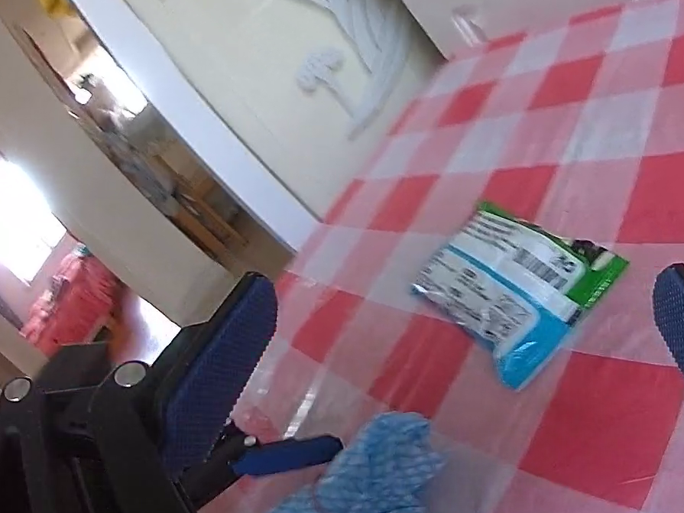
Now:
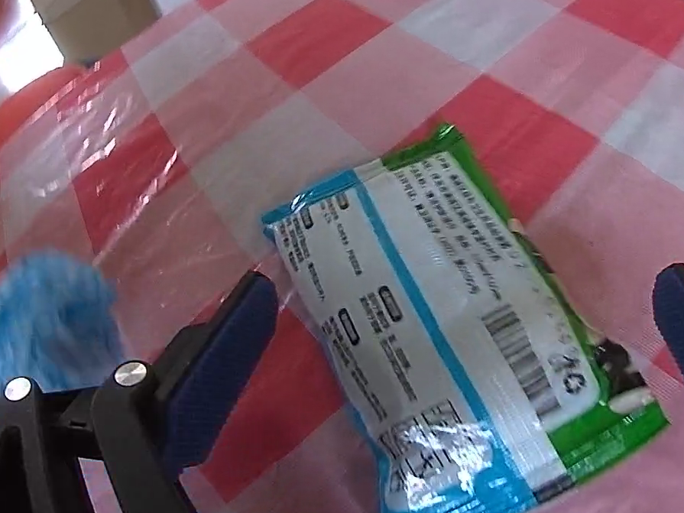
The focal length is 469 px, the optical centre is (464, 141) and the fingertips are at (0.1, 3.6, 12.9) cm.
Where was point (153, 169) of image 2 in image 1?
[344, 309]
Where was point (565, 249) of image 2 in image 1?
[554, 220]
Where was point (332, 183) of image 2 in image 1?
[436, 253]
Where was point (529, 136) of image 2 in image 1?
[524, 184]
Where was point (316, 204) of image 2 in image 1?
[430, 263]
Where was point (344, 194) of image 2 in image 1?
[441, 252]
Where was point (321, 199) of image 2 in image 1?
[432, 260]
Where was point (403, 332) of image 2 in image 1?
[478, 280]
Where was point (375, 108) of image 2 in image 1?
[447, 216]
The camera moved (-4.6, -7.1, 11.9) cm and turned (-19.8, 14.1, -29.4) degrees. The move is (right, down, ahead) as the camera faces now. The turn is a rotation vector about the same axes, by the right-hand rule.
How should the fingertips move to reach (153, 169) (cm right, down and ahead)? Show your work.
Same point in image 1: (344, 309)
Lens distortion: large, but it has little effect on this depth
Without the rotation = (344, 309) rotated by (19.8, -14.1, 29.4) degrees = (188, 39)
Disparity in y = 39 - 169 = -130 px
Pixels from centre = 39 - 141 = -102 px
Depth = (focal length * move down - pixels from centre * move ahead) / disparity = (469 * (-7.1) - (-102) * 11.9) / (-130) = (-3329.9 - (-1213.8)) / (-130) = -2116.1 / (-130) = 16.3 cm
Right of the camera ≈ -12.8 cm
Down from the camera ≈ 1.1 cm
From the fingertips = (right, down, depth) - fingertips = (-12.8, 1.1, 16.3) - (0.1, 3.6, 12.9) = (-12.9, -2.5, 3.4) cm
If I closed now, would that point be between the fingertips? no
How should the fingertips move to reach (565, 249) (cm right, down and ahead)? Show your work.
Same point in image 1: (554, 220)
Lens distortion: small
Without the rotation = (554, 220) rotated by (19.8, -14.1, 29.4) degrees = (433, 67)
Disparity in y = 67 - 249 = -182 px
Pixels from centre = 67 - 141 = -74 px
Depth = (focal length * move down - pixels from centre * move ahead) / disparity = (469 * (-7.1) - (-74) * 11.9) / (-182) = (-3329.9 - (-880.6)) / (-182) = -2449.3 / (-182) = 13.5 cm
Right of the camera = (x - centre x) * depth / focal length = (565 - 464) * 13.5 / 469 = 2.9 cm
Down from the camera = (y - centre y) * depth / focal length = (249 - 141) * 13.5 / 469 = 3.1 cm
From the fingertips = (right, down, depth) - fingertips = (2.9, 3.1, 13.5) - (0.1, 3.6, 12.9) = (2.8, -0.5, 0.6) cm
If I closed now, would that point be between the fingertips? maybe
